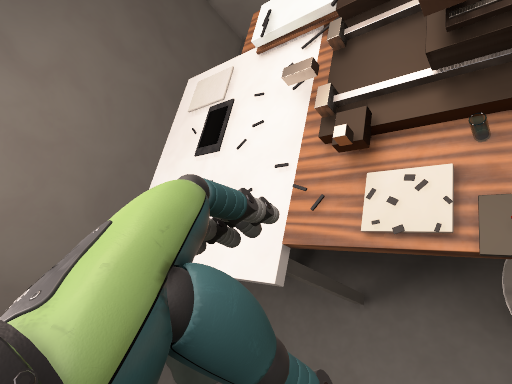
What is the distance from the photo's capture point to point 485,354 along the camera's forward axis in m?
1.220

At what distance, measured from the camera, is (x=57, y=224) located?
201.9cm

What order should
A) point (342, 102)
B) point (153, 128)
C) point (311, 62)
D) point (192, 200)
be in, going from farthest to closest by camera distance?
point (153, 128) > point (311, 62) > point (342, 102) > point (192, 200)

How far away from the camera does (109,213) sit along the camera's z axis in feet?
7.444

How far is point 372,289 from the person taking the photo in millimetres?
1575

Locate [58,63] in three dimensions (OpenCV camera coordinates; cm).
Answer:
(-127.0, -82.6, 208.8)

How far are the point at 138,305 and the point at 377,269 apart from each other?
66.19 inches

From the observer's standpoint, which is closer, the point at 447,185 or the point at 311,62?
the point at 447,185

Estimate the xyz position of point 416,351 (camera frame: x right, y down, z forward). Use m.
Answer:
(0.672, 0.668, 1.360)

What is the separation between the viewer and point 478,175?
0.782 metres

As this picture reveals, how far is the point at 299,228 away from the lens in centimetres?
105.0

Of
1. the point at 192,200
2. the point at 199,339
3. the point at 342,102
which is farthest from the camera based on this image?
the point at 342,102

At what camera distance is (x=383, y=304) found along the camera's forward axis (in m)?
1.516

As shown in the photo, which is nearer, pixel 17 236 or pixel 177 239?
pixel 177 239

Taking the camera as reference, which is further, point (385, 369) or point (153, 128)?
point (153, 128)

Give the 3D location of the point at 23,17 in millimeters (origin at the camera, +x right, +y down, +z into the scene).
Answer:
(-1402, -1053, 1959)

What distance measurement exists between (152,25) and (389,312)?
266.2 cm

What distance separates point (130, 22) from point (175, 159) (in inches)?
57.13

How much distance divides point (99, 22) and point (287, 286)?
7.293ft

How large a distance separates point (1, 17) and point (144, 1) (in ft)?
3.486

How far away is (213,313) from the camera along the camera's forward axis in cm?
9.4

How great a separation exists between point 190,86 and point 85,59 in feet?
2.715

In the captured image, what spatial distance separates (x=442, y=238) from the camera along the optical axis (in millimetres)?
775
